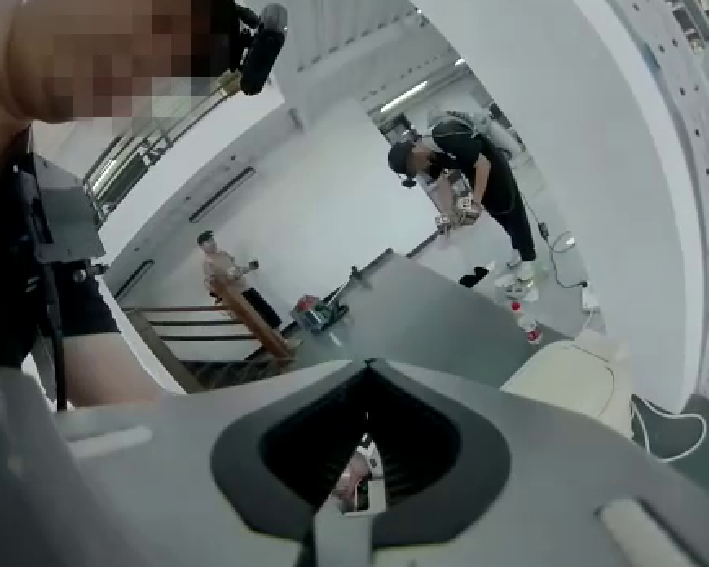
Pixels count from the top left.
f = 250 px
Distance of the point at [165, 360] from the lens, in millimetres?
1413

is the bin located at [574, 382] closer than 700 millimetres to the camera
yep

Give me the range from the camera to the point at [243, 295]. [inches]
114

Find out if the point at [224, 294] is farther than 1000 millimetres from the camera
yep

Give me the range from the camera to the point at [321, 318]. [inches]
125

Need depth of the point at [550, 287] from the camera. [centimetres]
138

